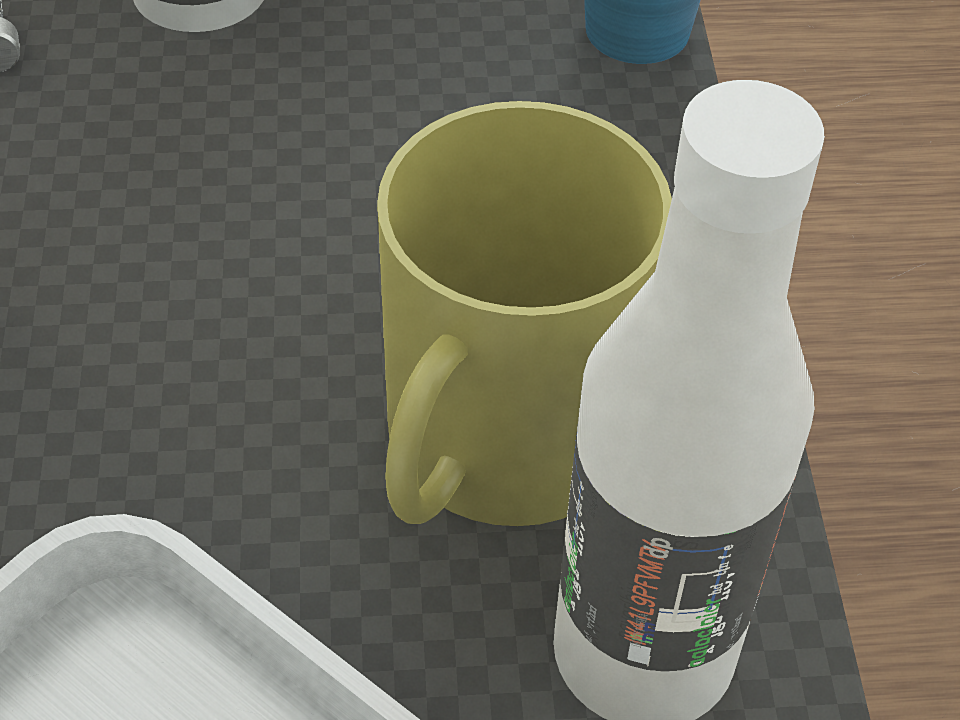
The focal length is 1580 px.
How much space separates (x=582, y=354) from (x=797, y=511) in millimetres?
123

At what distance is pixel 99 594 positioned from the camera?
1.711ft

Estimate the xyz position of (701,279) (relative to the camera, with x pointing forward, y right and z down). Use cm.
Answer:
(35.5, 5.0, -1.8)

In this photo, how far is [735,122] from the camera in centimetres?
33.6

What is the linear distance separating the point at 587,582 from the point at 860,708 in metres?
0.116

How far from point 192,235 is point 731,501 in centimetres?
30.2

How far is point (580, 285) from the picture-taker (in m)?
0.567

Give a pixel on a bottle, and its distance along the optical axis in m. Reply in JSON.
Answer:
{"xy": [692, 422], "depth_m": 0.381}

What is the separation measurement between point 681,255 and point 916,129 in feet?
5.193

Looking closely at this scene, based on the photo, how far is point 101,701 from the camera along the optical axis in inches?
19.60

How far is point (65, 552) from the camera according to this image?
504mm

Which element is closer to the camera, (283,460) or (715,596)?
(715,596)

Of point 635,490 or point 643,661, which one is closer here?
point 635,490

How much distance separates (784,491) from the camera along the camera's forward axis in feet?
1.350

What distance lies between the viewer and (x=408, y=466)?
1.543 ft

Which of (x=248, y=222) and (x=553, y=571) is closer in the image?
(x=553, y=571)

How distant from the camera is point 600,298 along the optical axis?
18.10 inches

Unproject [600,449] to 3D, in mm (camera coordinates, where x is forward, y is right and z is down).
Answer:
(403, 31, 23)
